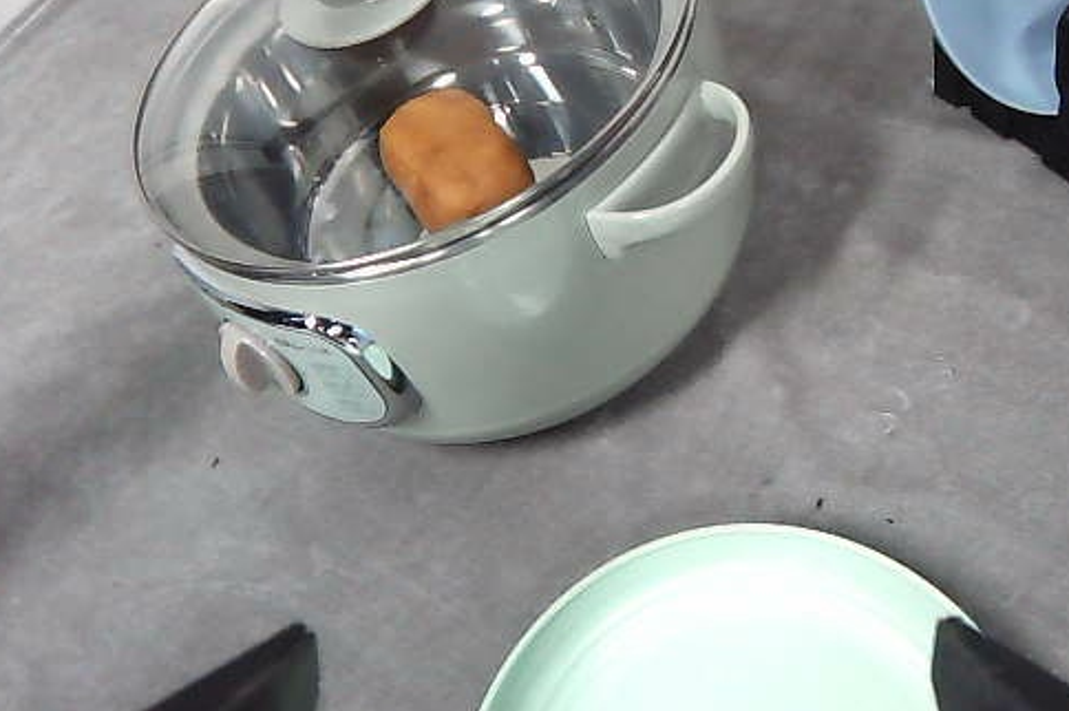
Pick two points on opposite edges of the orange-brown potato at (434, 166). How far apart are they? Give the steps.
True size ~ 5.4 cm
Edge pixels: (397, 191), (498, 124)
Size in the image = sqrt((498 - 397)**2 + (191 - 124)**2) = 121 px
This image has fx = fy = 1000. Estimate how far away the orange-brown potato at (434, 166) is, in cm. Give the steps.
Distance from the camera = focal length * true size / size in the image = 1000 * 5.4 / 121 = 44.6 cm
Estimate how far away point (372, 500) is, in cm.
46.1
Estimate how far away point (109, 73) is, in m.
0.720
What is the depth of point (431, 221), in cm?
43.5
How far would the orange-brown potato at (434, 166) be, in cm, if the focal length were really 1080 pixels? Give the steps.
Distance from the camera = focal length * true size / size in the image = 1080 * 5.4 / 121 = 48.2 cm
